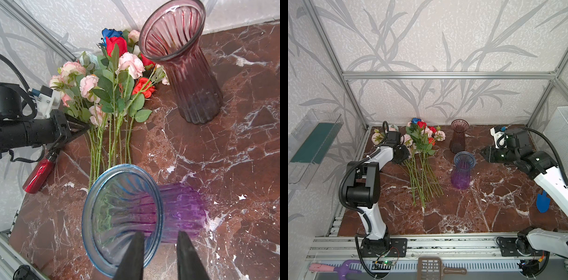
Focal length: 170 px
Depth-wise, which is further back, the red bottle at (40,173) or the spot at pixel (39,134)?
Answer: The red bottle at (40,173)
What's the distance to the plum-coloured vase at (191,78) from the camera position?
Answer: 10.5 inches
Has the spot at pixel (263,117) got more than 5 inches of space between it and the camera? True or false?
Answer: True
Check whether the distance from the camera to the spot at pixel (150,68) exceeds 10 inches. True or false?
Answer: True
